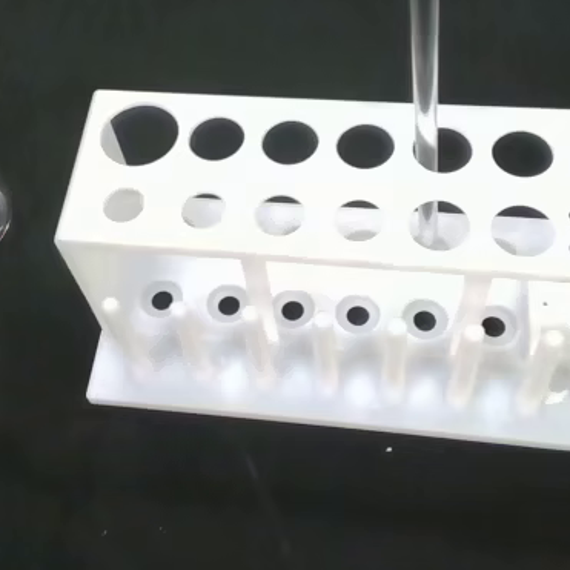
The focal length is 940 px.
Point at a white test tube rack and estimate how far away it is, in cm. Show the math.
Location: (261, 280)
Edge pixels: (376, 429), (389, 104)
Size in the image = √((389 − 376)² + (429 − 104)²) = 325 px
Actual size ≈ 13.2 cm
Distance from the camera = focal length × actual size / size in the image = 940 × 13.2 / 325 = 38.2 cm
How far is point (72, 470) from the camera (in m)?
0.389
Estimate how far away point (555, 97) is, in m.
0.465
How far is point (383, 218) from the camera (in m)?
0.335
